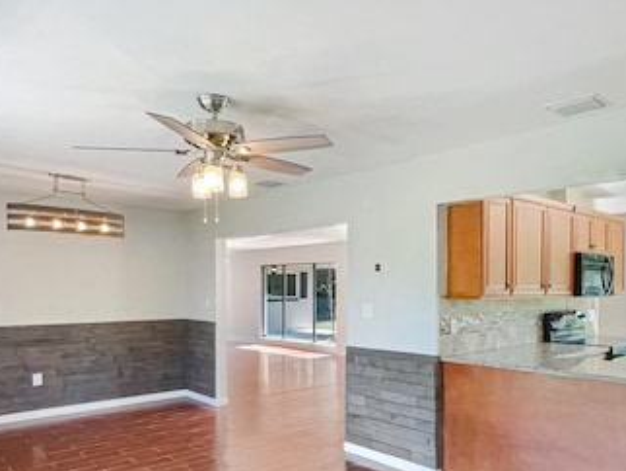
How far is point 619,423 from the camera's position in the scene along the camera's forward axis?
2.90m

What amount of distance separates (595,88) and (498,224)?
155 cm

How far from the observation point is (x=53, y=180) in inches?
219

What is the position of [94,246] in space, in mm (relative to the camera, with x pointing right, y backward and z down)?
(-2508, -6900, 172)

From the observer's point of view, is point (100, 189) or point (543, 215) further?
point (100, 189)

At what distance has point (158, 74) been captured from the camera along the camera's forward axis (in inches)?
110

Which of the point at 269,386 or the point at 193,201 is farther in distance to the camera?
the point at 269,386

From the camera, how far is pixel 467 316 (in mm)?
4264

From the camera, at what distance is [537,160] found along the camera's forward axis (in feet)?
11.1

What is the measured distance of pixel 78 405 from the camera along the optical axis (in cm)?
658

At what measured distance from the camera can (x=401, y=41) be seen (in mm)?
2319

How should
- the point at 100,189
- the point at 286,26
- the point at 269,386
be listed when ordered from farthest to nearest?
the point at 269,386 → the point at 100,189 → the point at 286,26

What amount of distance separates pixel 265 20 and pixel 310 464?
347 centimetres

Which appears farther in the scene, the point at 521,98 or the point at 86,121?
the point at 86,121

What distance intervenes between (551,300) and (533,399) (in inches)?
85.4

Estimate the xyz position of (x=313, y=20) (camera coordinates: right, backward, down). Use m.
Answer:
(0.02, -2.19, -0.80)

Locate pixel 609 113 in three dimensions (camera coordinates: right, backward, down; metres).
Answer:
(1.69, -2.99, -0.69)

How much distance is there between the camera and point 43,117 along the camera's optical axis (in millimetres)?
3561

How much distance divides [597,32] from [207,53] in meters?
1.61

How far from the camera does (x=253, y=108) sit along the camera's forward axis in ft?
10.4

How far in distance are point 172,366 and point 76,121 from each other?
443 cm

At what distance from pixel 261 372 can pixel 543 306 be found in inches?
206

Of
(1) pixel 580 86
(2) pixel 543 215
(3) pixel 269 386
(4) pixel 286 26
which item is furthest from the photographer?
(3) pixel 269 386
